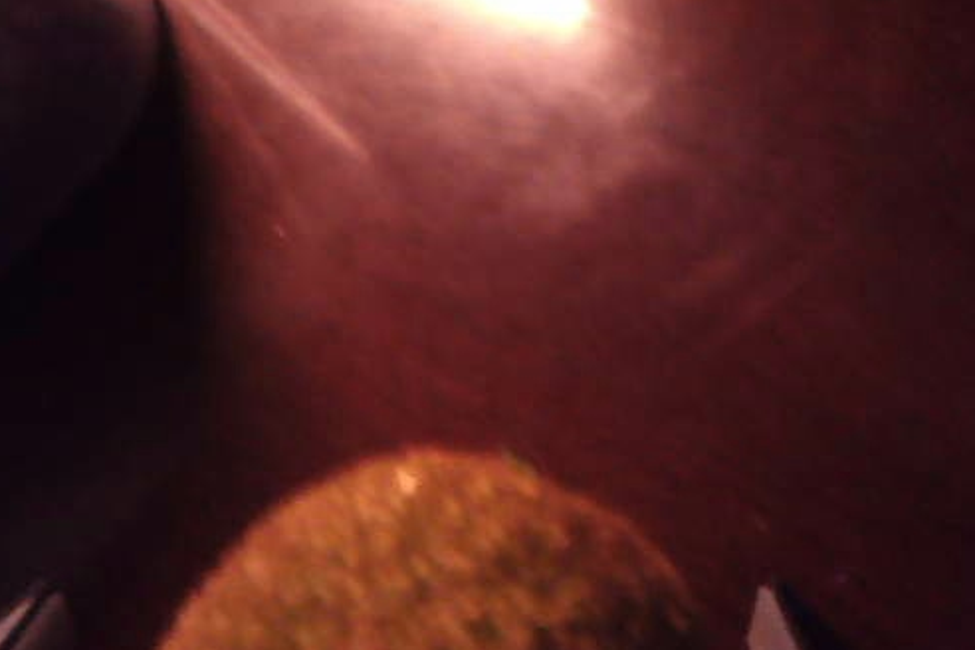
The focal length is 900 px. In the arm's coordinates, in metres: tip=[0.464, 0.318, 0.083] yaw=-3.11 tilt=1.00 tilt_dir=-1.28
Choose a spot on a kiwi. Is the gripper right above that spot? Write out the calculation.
Kiwi: at (431, 587)
Spot straight below the gripper: (412, 597)
Error right in the picture: about 0.013 m
Error up in the picture: about 0.001 m
Picture right, in the arm's axes = (cos(yaw), sin(yaw)) = (cos(-3.11), sin(-3.11)) = (-1.000, -0.032)
Picture up, in the arm's axes = (-sin(yaw), cos(yaw)) = (0.032, -1.000)
Move = error right * picture right + error up * picture up = 0.013 * (-1.000, -0.032) + 0.001 * (0.032, -1.000) = (-0.013, -0.001) m
Goal = tip + move = (0.464, 0.318) + (-0.013, -0.001) = (0.451, 0.317) m
Distance to move = sqrt((-0.013)^2 + (-0.001)^2) = 0.013 m
Lined up (within 0.02 m)? 0.013 < 0.02, so yes
